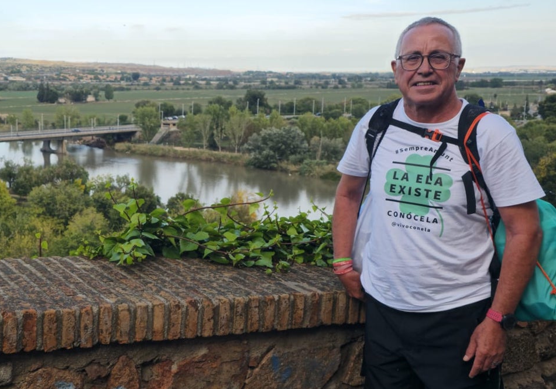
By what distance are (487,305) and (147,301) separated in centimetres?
80

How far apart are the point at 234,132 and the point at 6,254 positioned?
143 feet

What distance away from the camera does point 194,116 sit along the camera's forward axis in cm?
7525

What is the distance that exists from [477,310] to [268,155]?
61142 mm

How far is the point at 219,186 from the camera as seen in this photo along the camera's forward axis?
54.5 meters

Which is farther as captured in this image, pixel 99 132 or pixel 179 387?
pixel 99 132

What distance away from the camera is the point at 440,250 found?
1744mm

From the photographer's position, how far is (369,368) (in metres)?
1.92

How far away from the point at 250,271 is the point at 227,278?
116 millimetres

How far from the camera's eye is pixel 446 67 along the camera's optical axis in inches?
70.4

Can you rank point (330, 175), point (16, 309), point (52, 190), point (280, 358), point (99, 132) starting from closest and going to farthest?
1. point (16, 309)
2. point (280, 358)
3. point (52, 190)
4. point (330, 175)
5. point (99, 132)

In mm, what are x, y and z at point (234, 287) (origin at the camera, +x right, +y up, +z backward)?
(-113, -245, -1975)

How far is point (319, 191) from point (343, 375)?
50182 millimetres

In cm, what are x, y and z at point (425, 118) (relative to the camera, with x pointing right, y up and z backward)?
(36, 18, -183)

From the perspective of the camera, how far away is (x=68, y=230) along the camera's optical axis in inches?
1373

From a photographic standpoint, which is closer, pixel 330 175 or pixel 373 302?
pixel 373 302

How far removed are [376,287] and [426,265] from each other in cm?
16

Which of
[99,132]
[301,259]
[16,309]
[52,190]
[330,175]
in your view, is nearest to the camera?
[16,309]

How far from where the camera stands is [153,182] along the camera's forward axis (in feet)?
183

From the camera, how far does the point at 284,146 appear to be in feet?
210

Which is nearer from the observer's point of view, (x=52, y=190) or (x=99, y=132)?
(x=52, y=190)

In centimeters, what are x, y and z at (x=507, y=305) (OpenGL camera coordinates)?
(52, -25, -171)

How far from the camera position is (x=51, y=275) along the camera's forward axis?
6.38 ft
